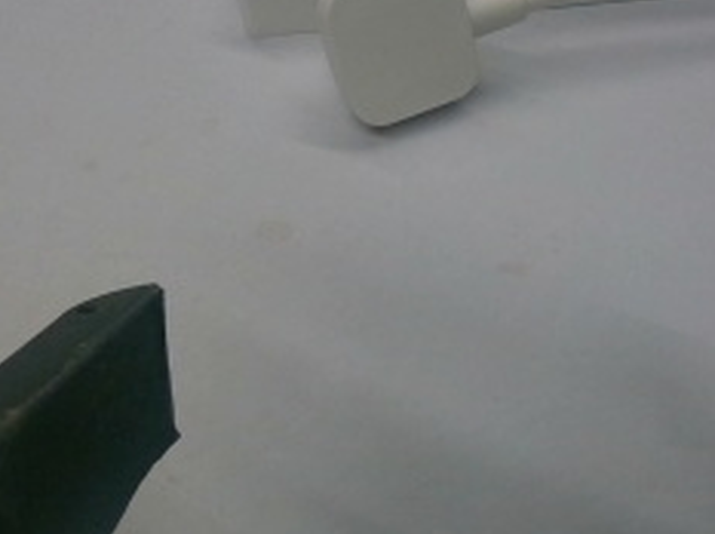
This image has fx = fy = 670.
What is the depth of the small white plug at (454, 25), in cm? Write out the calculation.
Actual span ≈ 5.3 cm
Endpoints: (334, 66), (523, 3)
Span in the image = √((523 − 334)² + (66 − 3)²) = 199 px
Depth = focal length × actual span ÷ span in the image = 670 × 5.3 ÷ 199 = 17.8 cm
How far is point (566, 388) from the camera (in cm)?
13.8
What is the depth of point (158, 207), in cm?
17.6
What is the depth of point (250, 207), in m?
0.173
